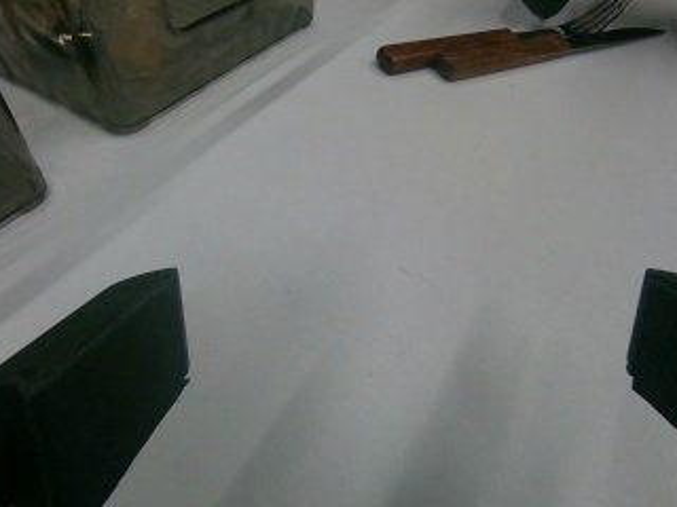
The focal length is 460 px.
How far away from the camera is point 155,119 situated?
20.9cm

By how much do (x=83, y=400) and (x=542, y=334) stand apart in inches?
5.51

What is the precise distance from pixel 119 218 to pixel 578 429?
0.561ft

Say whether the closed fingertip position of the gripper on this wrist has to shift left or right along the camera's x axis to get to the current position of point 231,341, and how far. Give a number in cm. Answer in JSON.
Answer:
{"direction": "left", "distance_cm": 4.9}

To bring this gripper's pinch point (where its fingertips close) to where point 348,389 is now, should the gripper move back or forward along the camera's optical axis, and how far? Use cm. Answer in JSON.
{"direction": "forward", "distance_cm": 2.5}

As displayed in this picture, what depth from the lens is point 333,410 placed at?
13.4 centimetres

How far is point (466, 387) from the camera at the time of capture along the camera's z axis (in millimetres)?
141

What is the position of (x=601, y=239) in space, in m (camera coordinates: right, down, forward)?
(0.110, -0.006, 0.186)

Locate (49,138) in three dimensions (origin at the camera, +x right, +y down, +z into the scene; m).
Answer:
(-0.119, -0.048, 0.196)

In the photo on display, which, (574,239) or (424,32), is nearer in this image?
(574,239)

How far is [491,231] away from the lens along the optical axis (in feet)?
0.60

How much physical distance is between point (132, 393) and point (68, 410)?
1.4 centimetres

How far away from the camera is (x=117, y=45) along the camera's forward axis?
0.580ft

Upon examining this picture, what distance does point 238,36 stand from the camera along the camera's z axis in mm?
230

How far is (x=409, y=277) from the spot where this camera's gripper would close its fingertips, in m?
0.05

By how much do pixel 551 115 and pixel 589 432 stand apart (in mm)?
172

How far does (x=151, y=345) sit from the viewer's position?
0.251 ft

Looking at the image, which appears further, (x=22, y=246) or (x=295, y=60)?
(x=295, y=60)

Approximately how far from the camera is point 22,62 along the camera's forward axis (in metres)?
0.20

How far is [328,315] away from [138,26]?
5.23 inches

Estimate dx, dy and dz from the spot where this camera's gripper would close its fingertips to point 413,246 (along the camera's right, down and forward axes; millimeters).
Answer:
(13, -10, 62)

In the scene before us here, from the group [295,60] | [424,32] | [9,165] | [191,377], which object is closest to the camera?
[191,377]

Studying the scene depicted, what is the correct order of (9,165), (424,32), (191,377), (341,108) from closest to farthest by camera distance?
(191,377)
(9,165)
(341,108)
(424,32)

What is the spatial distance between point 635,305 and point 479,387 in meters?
0.07

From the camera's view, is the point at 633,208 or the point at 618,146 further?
the point at 618,146

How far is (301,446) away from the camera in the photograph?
127 mm

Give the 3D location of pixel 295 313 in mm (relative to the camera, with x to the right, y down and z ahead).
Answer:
(-14, 20, 153)
